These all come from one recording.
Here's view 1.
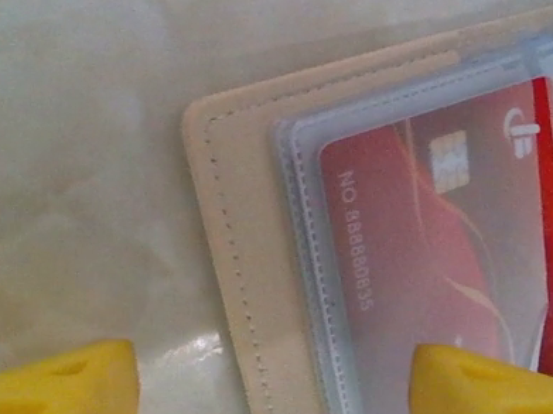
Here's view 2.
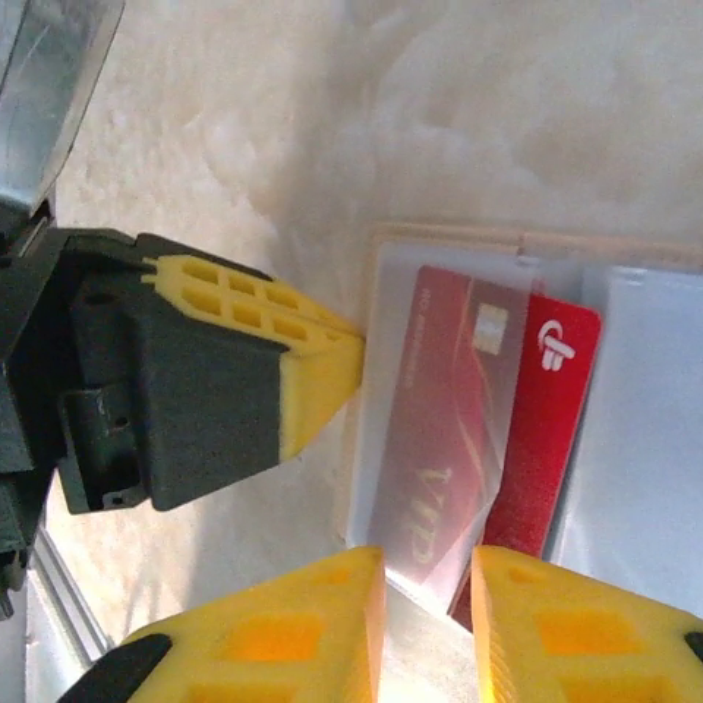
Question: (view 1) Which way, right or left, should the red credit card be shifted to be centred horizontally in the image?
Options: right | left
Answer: left

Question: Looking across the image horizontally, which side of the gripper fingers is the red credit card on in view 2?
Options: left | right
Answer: right

